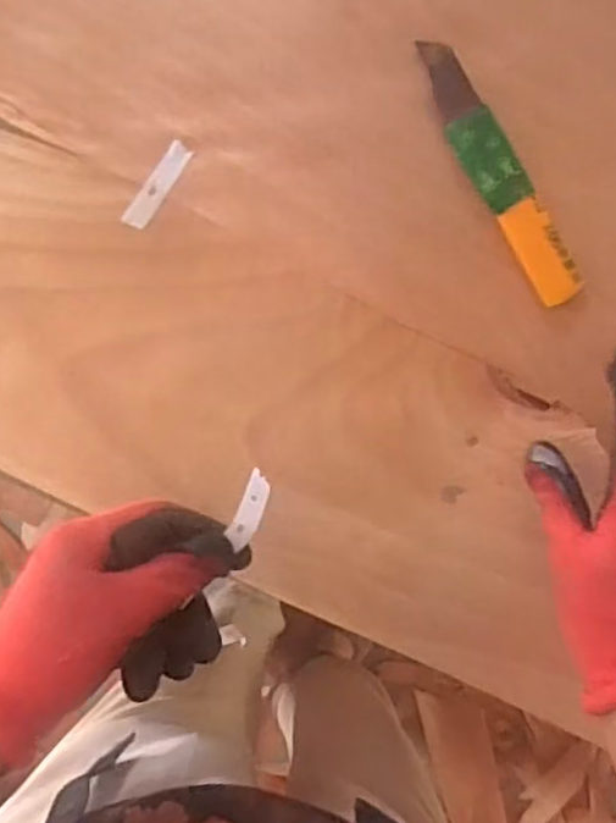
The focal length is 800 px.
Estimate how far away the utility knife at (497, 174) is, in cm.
46.8
